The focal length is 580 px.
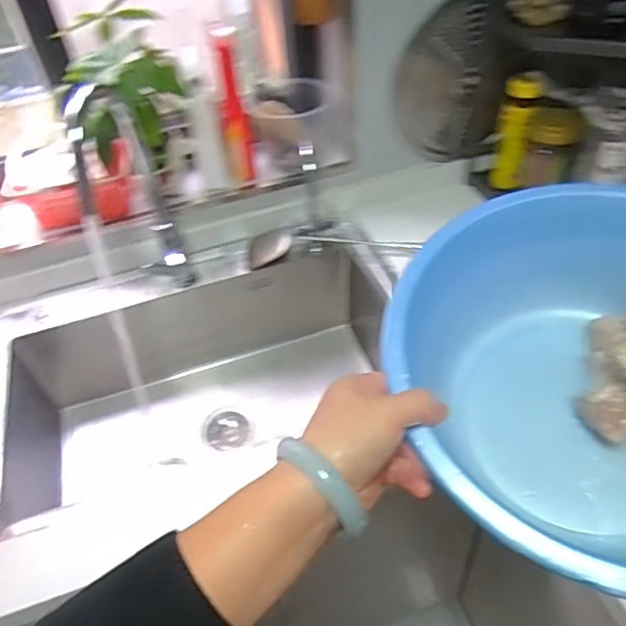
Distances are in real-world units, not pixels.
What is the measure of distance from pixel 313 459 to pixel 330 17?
2.975 feet

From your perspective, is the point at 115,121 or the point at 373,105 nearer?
the point at 115,121

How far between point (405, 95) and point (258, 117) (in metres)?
0.29

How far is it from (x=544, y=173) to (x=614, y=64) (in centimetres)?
21.5

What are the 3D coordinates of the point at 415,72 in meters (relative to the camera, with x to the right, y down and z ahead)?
(0.193, -0.453, 1.078)

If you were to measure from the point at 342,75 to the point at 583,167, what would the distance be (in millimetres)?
472

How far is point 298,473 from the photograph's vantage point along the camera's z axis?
0.33 metres

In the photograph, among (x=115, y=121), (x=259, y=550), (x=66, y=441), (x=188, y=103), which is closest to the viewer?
(x=259, y=550)

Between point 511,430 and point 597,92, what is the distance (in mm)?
752

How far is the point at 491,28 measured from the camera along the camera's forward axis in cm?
100.7

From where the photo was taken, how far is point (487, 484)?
1.524ft

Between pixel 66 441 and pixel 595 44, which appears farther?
pixel 66 441

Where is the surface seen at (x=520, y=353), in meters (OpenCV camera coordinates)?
(0.189, 0.036, 0.524)

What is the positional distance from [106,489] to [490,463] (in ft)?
2.61

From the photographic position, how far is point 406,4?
0.97m

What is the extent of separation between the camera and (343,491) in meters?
0.32

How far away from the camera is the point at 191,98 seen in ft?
3.27

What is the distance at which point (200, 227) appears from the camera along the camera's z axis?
44.40 inches

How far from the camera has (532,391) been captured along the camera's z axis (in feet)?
1.66

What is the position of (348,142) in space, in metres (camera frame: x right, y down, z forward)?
(0.069, -0.335, 1.122)

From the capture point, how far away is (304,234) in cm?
110.2

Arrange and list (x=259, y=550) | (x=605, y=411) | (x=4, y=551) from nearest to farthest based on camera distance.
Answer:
(x=259, y=550) < (x=605, y=411) < (x=4, y=551)

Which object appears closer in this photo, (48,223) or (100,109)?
(100,109)
